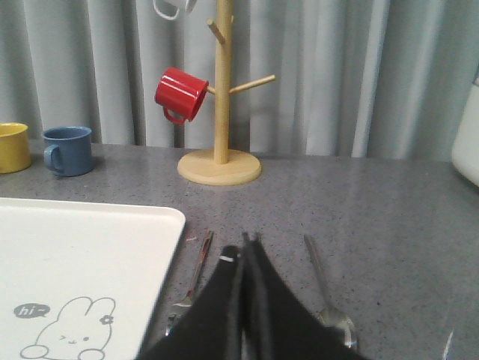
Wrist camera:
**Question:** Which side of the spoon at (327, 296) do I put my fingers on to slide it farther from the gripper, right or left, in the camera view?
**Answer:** left

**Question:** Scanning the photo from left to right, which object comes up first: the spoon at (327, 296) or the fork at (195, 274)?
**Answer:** the fork

